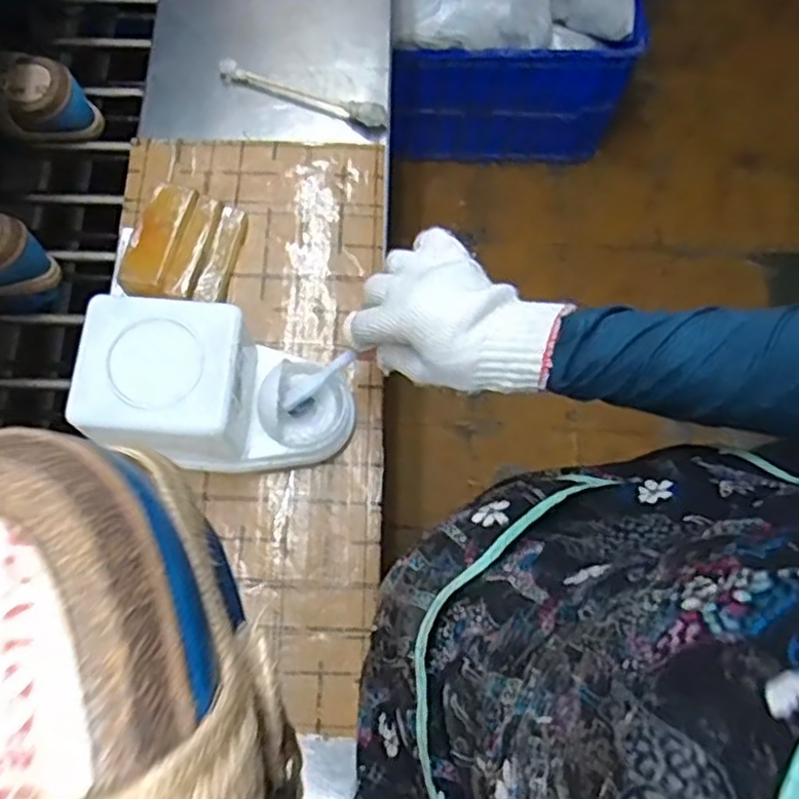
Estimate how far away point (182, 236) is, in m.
0.580
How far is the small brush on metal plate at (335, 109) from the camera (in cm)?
67.0
